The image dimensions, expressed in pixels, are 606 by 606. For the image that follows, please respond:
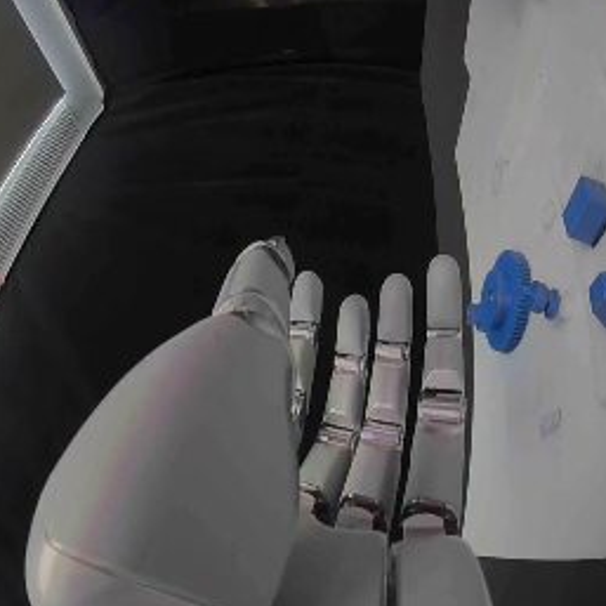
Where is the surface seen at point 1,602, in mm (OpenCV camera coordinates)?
(-891, 789, 528)

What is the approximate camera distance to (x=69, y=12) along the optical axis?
106.4 cm

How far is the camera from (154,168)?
1082mm

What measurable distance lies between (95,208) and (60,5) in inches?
36.51

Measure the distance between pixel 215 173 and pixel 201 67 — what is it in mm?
600

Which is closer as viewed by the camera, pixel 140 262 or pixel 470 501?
pixel 470 501

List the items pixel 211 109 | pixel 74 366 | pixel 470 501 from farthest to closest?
1. pixel 211 109
2. pixel 74 366
3. pixel 470 501

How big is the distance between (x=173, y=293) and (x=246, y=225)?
258 mm

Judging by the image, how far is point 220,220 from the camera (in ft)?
2.987

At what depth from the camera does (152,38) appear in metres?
1.179

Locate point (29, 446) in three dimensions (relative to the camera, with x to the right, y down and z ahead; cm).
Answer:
(-85.6, 38.1, 73.5)

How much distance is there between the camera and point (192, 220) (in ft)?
3.071

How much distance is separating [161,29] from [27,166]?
2.689 ft

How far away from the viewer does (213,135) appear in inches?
41.96

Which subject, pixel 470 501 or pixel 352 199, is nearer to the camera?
pixel 470 501

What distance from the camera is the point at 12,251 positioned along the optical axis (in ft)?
3.500

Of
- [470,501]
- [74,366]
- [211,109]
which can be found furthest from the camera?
[211,109]

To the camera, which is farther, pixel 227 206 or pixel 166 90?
pixel 166 90

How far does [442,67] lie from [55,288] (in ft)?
4.196

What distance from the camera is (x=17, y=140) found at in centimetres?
101.0

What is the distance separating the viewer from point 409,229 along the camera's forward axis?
0.779 meters

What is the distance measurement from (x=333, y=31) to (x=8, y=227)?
1.521 metres

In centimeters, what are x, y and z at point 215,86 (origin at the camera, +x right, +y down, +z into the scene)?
(-32.6, -72.7, 119.2)
